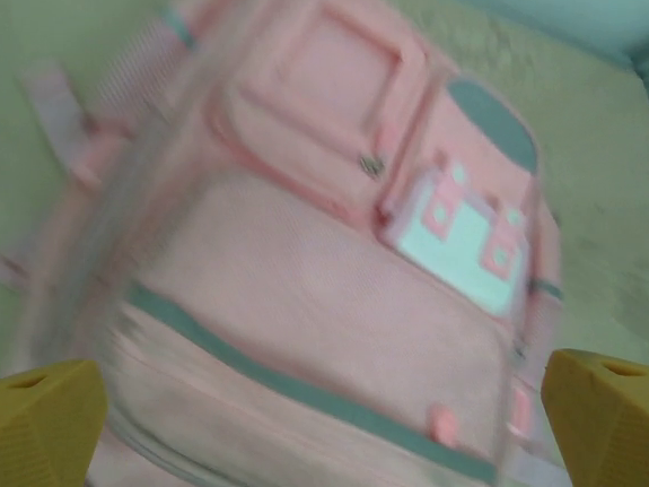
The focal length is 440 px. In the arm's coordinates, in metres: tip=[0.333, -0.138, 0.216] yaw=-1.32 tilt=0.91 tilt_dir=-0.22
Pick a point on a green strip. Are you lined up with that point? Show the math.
Green strip: pixel (165, 311)
Going straight down, the gripper lands at: (175, 365)
Error right in the image ≈ -0.007 m
Error up in the image ≈ 0.025 m
Image right, in the arm's axes = (cos(yaw), sin(yaw)) = (cos(-1.32), sin(-1.32)) = (0.248, -0.969)
Image up, in the arm's axes = (-sin(yaw), cos(yaw)) = (0.969, 0.248)
Move = error right × image right + error up × image up = -0.007 × (0.248, -0.969) + 0.025 × (0.969, 0.248) = (0.022, 0.013) m
Goal = tip + move = (0.333, -0.138) + (0.022, 0.013) = (0.355, -0.125) m
Distance to move = √(0.022² + 0.013²) = 0.026 m
Lined up (within 0.02 m)? 0.026 ≥ 0.02, so no
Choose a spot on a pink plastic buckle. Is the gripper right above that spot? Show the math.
Pink plastic buckle: pixel (448, 196)
Going straight down, the gripper lands at: (175, 365)
Error right in the image ≈ 0.168 m
Error up in the image ≈ 0.111 m
Image right, in the arm's axes = (cos(yaw), sin(yaw)) = (cos(-1.32), sin(-1.32)) = (0.248, -0.969)
Image up, in the arm's axes = (-sin(yaw), cos(yaw)) = (0.969, 0.248)
Move = error right × image right + error up × image up = 0.168 × (0.248, -0.969) + 0.111 × (0.969, 0.248) = (0.149, -0.135) m
Goal = tip + move = (0.333, -0.138) + (0.149, -0.135) = (0.482, -0.273) m
Distance to move = √(0.149² + (-0.135)²) = 0.201 m
Lined up (within 0.02 m)? 0.201 ≥ 0.02, so no
